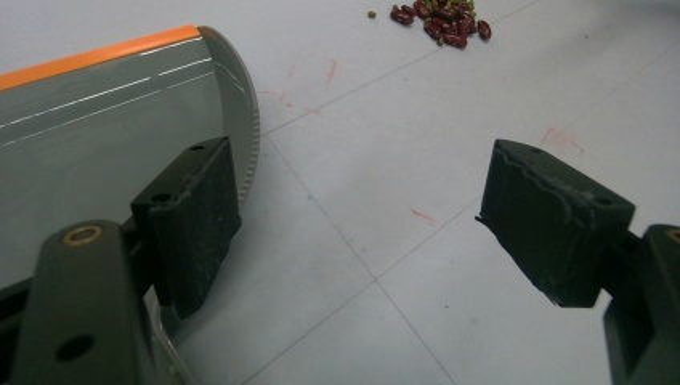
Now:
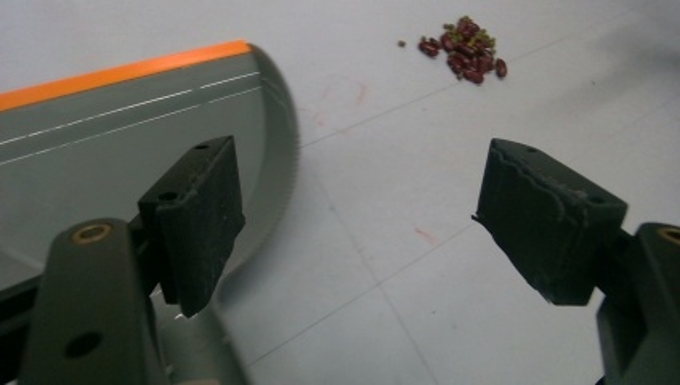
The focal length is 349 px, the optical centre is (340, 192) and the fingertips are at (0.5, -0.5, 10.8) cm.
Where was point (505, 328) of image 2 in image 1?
[536, 316]
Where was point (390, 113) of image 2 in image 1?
[367, 86]
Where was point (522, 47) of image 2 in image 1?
[504, 7]
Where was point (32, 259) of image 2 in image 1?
out of view
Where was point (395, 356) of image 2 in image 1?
[406, 367]
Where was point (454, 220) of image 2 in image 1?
[457, 196]
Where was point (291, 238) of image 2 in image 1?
[263, 236]
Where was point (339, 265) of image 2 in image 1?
[325, 262]
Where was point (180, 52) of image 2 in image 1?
[121, 41]
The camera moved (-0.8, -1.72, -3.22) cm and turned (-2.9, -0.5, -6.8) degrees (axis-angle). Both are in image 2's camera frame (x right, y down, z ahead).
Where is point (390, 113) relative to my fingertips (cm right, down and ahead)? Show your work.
In image 1: (367, 86)
Lens distortion: small
With the camera's turn undone = (367, 86) rotated by (2.9, 0.5, 6.8) degrees = (384, 71)
Shift in y = 71 - 113 = -42 px
Pixels from centre = 71 - 192 = -121 px
Depth = (focal length × move down - pixels from centre × move ahead) / shift = (349 × (-1.72) - (-121) × (-3.22)) / (-42) = (-600.28 - 389.62) / (-42) = -989.9 / (-42) = 23.6 cm
Right of the camera = (x - centre x) × depth / focal length = (390 - 340) × 23.6 / 349 = 3.4 cm
Down from the camera = (y - centre y) × depth / focal length = (113 - 192) × 23.6 / 349 = -5.3 cm
Offset = (right, down, depth) - fingertips = (3.4, -5.3, 23.6) - (0.5, -0.5, 10.8) = (2.9, -4.8, 12.8) cm
Would the fingertips close on that exact spot? no
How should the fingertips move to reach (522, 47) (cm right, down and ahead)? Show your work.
In image 1: (504, 7)
Lens distortion: small
With the camera's turn undone = (504, 7) rotated by (2.9, 0.5, 6.8) degrees = (535, 5)
Shift in y = 5 - 47 = -42 px
Pixels from centre = 5 - 192 = -187 px
Depth = (focal length × move down - pixels from centre × move ahead) / shift = (349 × (-1.72) - (-187) × (-3.22)) / (-42) = (-600.28 - 602.14) / (-42) = -1202.42 / (-42) = 28.6 cm
Right of the camera = (x - centre x) × depth / focal length = (522 - 340) × 28.6 / 349 = 14.9 cm
Down from the camera = (y - centre y) × depth / focal length = (47 - 192) × 28.6 / 349 = -11.9 cm
Offset = (right, down, depth) - fingertips = (14.9, -11.9, 28.6) - (0.5, -0.5, 10.8) = (14.4, -11.4, 17.8) cm
Would the fingertips close on that exact spot? no
